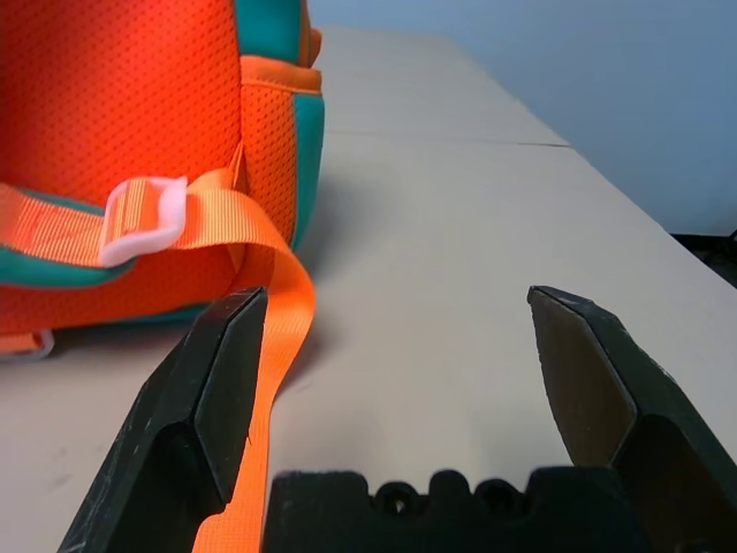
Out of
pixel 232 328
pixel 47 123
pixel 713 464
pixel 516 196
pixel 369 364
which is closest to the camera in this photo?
pixel 713 464

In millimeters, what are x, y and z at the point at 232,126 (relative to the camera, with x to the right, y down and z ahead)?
(-55, -64, 191)

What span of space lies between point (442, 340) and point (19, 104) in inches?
8.01

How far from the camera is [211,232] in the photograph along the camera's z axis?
165 mm

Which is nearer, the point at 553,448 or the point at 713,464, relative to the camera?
the point at 713,464

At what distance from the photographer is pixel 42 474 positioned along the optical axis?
0.528 ft

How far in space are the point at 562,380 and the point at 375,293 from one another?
0.532 feet

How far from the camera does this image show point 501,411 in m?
0.206

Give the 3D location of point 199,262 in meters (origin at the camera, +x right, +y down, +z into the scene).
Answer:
(-0.068, -0.006, 0.190)

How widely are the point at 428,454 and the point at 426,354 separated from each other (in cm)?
5.7

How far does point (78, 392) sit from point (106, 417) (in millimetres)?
20

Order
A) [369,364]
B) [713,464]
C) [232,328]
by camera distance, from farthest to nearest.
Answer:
[369,364]
[232,328]
[713,464]

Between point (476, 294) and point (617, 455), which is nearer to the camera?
point (617, 455)

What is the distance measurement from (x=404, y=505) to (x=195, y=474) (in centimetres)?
3.8

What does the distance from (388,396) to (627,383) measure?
0.135 m

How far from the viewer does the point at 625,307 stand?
0.921ft

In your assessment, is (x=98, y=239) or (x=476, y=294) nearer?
(x=98, y=239)

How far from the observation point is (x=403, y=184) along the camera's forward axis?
1.252 ft

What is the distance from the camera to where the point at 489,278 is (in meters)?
0.289

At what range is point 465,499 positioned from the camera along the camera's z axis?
63mm

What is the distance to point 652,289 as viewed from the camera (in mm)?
299

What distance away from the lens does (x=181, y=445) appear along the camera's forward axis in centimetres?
7.5

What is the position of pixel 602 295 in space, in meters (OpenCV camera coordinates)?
(0.154, 0.012, 0.288)
